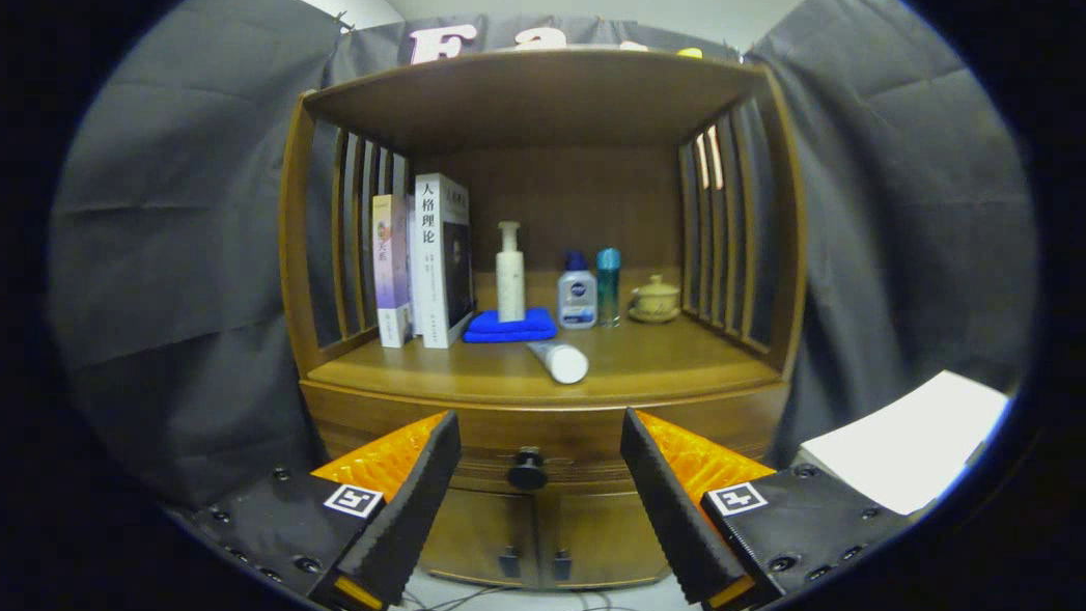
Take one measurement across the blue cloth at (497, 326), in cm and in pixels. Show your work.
True size ≈ 12.4 cm
Edges: (467, 329), (553, 322)
Apparent size = √((553 - 467)² + (329 - 322)²) = 86 px
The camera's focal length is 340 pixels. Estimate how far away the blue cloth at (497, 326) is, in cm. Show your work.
Distance = focal length · true size / apparent size = 340 · 12.4 / 86 = 49.0 cm
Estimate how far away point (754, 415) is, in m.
0.27
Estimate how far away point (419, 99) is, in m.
0.36
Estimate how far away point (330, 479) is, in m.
0.07
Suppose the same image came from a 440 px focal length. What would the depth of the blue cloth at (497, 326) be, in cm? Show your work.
Distance = focal length · true size / apparent size = 440 · 12.4 / 86 = 63.4 cm
